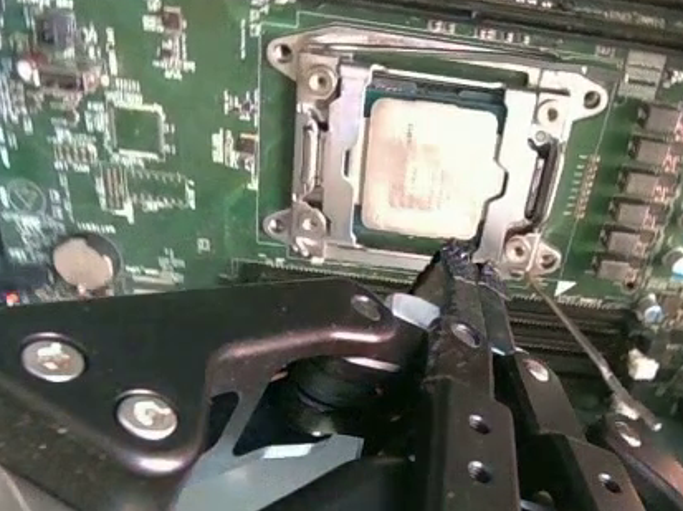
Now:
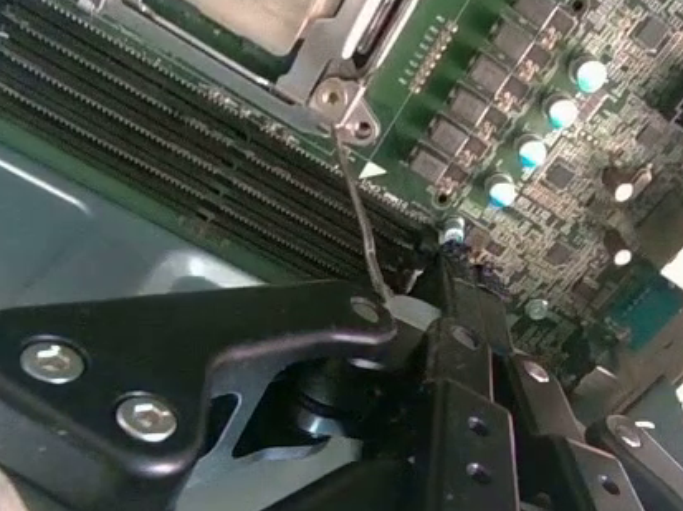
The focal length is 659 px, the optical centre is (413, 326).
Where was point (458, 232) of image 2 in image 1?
[656, 308]
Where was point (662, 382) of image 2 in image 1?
out of view
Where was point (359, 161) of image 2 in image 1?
[551, 283]
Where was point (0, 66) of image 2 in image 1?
hidden
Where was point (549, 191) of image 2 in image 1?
out of view
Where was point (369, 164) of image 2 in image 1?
[560, 283]
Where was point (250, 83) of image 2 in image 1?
hidden
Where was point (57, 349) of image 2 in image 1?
on the gripper
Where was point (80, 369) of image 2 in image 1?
on the gripper
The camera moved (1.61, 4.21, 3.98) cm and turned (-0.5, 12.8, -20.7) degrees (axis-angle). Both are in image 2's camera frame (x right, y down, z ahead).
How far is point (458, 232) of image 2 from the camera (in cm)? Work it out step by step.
Same point in image 1: (656, 308)
Lens distortion: small
Without the rotation = (656, 308) rotated by (0.5, -12.8, 20.7) degrees = (494, 360)
Parallax in y = 360 - 232 = 128 px
Pixels from centre = 360 - 326 = 34 px
Depth = (focal length × move down - pixels from centre × move ahead) / parallax = (659 × 4.21 - 34 × 3.98) / 128 = (2774.39 - 135.32) / 128 = 2639.07 / 128 = 20.6 cm
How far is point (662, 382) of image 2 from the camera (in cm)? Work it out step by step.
Same point in image 1: out of view, so can't triangulate
Estimated depth ≈ 20.4 cm
